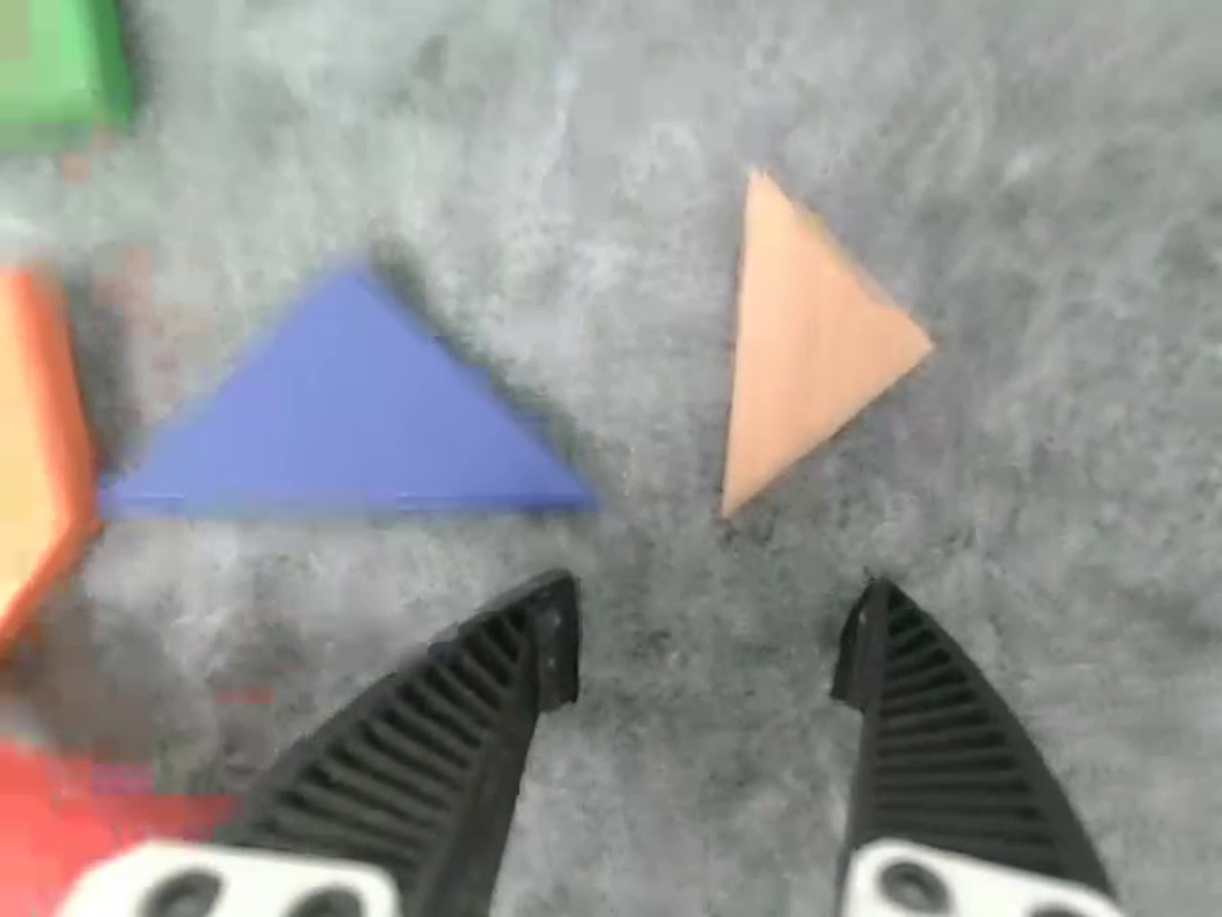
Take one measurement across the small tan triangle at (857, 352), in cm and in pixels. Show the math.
Physical size ≈ 2.4 cm
Edge pixels: (735, 343), (925, 358)
Size in pixels = √((925 − 735)² + (358 − 343)²) = 191 px
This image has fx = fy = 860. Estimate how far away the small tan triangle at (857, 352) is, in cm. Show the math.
Depth = focal length × physical size / size in pixels = 860 × 2.4 / 191 = 10.8 cm
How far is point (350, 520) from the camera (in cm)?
12.0
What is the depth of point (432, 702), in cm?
9.6
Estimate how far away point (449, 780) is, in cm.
8.8
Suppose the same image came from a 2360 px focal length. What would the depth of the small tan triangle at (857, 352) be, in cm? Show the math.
Depth = focal length × physical size / size in pixels = 2360 × 2.4 / 191 = 29.7 cm
